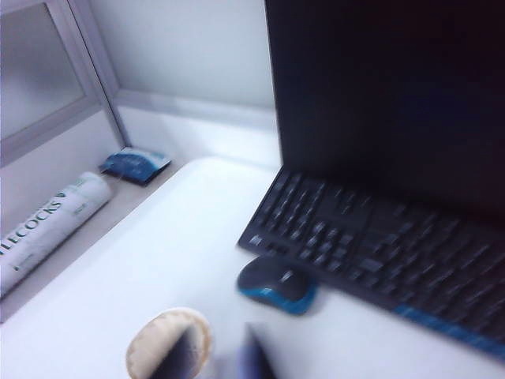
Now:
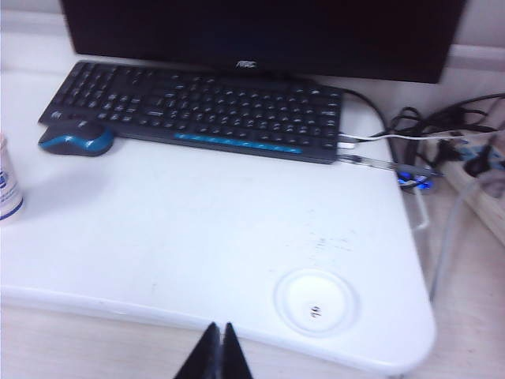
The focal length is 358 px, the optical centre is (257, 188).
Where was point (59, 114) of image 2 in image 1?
[259, 239]
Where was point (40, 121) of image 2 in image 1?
[238, 244]
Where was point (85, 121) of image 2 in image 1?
[288, 273]
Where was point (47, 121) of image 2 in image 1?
[246, 244]
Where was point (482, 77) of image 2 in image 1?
out of view
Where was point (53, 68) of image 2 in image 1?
[253, 158]
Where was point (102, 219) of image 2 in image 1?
out of view
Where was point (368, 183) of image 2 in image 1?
out of view
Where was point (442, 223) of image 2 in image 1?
out of view
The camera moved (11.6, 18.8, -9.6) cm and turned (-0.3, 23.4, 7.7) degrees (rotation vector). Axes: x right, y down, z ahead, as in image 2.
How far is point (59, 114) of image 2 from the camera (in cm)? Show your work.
In image 1: (259, 239)
Lens distortion: small
With the camera's turn undone = (259, 239) rotated by (0.3, -23.4, -7.7) degrees = (113, 251)
Shift in y = 251 - 114 = 137 px
Pixels from centre = 251 - 188 = 63 px
Depth = (focal length * move down - pixels from centre * move ahead) / shift = (358 * 18.8 - 63 * (-9.6)) / 137 = (6730.4 - (-604.8)) / 137 = 7335.2 / 137 = 53.5 cm
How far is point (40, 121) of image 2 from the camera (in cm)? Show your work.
In image 1: (238, 244)
Lens distortion: small
With the camera's turn undone = (238, 244) rotated by (0.3, -23.4, -7.7) degrees = (89, 261)
Shift in y = 261 - 121 = 140 px
Pixels from centre = 261 - 188 = 73 px
Depth = (focal length * move down - pixels from centre * move ahead) / shift = (358 * 18.8 - 73 * (-9.6)) / 140 = (6730.4 - (-700.8)) / 140 = 7431.2 / 140 = 53.1 cm
